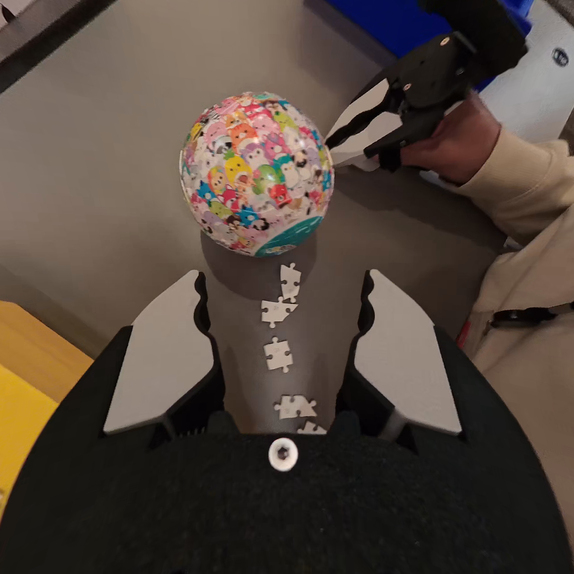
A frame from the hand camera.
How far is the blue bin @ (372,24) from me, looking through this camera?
About 328 millimetres.
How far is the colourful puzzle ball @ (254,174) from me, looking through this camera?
About 155 millimetres.
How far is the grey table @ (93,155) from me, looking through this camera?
About 259 millimetres.
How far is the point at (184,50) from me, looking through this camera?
About 291 millimetres.
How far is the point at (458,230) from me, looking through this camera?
About 332 millimetres.
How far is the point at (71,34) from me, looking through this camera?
About 269 millimetres.
